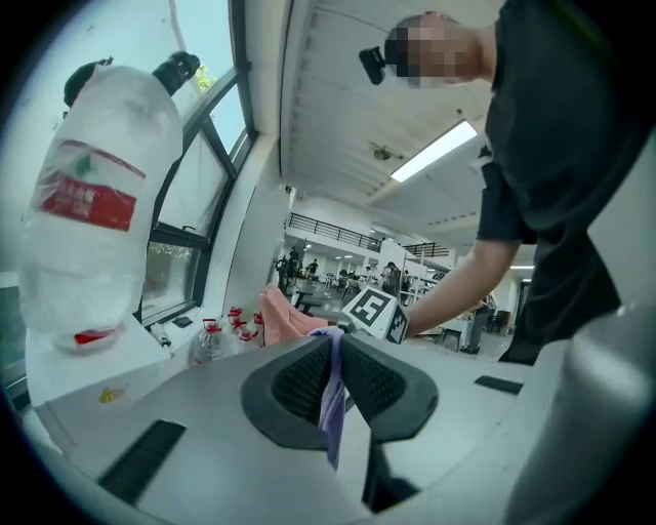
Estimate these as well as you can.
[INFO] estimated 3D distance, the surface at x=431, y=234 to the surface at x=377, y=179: 7.9 feet
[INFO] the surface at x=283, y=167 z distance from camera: 8.0 feet
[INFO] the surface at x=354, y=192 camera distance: 10.0 feet
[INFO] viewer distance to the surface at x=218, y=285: 4.6 feet
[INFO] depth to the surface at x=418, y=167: 5.0 feet
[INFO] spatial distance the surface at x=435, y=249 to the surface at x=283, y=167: 15.6 feet
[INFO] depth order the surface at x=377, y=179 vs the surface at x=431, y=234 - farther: the surface at x=431, y=234
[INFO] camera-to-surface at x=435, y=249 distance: 14.3 feet
